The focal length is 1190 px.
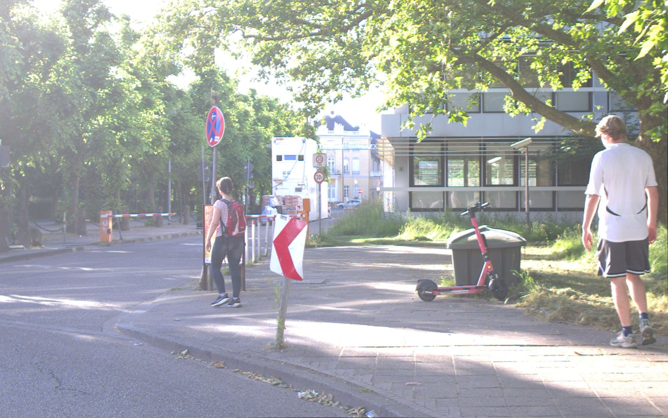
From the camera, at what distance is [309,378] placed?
29.6 ft

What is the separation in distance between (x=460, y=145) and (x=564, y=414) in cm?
3850

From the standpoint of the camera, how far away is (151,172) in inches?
2396

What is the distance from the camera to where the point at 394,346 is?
10.4 metres

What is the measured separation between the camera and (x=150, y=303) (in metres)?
16.5

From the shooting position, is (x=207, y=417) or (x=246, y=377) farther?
(x=246, y=377)

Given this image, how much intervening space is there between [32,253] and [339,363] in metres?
22.5

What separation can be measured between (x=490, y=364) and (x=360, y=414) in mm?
1761

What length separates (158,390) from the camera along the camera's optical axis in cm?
899

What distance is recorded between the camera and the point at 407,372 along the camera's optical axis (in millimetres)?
9053

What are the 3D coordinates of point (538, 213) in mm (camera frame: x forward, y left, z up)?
(37822, -6542, -255)

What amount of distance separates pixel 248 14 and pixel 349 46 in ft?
22.4

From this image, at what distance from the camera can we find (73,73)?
40039 millimetres

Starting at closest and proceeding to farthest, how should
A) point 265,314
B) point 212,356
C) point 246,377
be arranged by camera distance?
point 246,377 → point 212,356 → point 265,314

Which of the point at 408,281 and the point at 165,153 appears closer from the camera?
the point at 408,281

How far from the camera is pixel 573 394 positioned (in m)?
8.04

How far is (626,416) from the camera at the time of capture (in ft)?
24.2

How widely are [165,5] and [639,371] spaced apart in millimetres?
21514

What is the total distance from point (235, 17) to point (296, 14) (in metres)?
1.48

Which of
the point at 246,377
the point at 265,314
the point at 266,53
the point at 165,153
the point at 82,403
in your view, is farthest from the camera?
the point at 165,153

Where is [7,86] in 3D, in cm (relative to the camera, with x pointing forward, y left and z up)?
(3409, 928, 335)

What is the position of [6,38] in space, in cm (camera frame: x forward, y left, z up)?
(3367, 918, 465)

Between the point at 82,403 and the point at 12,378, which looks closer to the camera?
the point at 82,403
